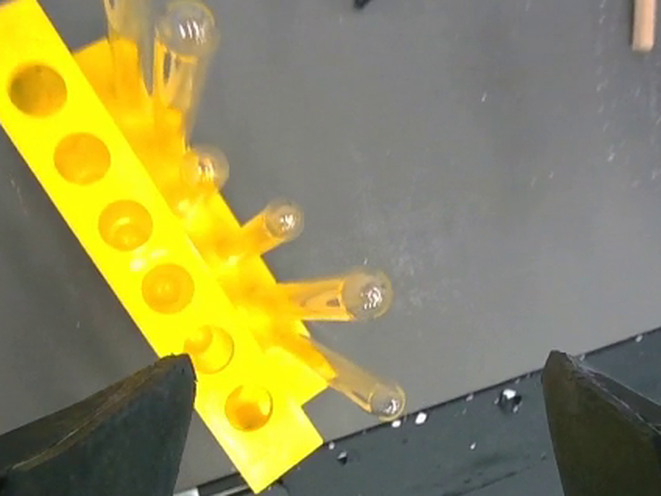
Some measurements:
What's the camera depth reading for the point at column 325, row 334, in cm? 38
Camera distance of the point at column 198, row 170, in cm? 28
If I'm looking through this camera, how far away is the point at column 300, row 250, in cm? 38
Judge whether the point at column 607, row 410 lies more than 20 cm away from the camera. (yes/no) No.
